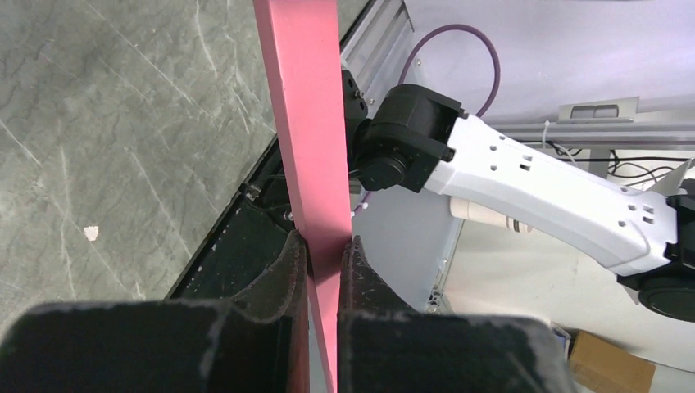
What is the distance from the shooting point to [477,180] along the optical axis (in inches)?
11.52

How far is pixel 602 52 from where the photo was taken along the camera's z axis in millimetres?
476

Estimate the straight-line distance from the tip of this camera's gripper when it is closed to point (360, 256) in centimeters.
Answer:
3.7

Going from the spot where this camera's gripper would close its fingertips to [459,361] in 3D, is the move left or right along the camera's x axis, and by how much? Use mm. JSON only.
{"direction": "right", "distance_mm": 16}

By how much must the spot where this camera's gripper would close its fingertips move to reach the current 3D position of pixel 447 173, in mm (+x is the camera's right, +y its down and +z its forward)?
(91, -38, 146)

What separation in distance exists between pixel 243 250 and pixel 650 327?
209.6 cm

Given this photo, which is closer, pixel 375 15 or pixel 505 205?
pixel 505 205

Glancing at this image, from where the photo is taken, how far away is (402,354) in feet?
0.102

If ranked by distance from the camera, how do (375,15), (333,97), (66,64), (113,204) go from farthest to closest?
(375,15)
(113,204)
(66,64)
(333,97)

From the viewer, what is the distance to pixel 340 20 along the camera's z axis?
418 mm

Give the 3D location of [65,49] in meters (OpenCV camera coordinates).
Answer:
(-0.167, -0.089, 0.208)

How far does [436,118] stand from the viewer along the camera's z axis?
0.306 meters

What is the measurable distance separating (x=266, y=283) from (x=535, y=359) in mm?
70

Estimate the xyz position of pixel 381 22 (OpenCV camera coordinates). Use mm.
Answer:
(48, -243, 486)

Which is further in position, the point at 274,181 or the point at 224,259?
the point at 274,181

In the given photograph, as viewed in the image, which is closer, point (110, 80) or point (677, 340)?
point (110, 80)

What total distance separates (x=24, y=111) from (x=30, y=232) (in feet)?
0.226

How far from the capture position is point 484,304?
82.96 inches

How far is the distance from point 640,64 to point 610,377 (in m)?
2.070

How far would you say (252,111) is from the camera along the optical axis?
324 mm

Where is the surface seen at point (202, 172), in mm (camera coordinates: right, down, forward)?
(-117, -22, 288)

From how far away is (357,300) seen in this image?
7.9 cm

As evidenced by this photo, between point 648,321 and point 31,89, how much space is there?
2.187 m

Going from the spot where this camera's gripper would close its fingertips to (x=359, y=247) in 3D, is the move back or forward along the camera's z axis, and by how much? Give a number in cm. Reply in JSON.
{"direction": "back", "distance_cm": 2.4}

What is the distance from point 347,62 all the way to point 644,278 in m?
0.370

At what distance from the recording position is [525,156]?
29.9 centimetres

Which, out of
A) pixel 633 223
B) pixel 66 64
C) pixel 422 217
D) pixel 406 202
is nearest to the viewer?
pixel 66 64
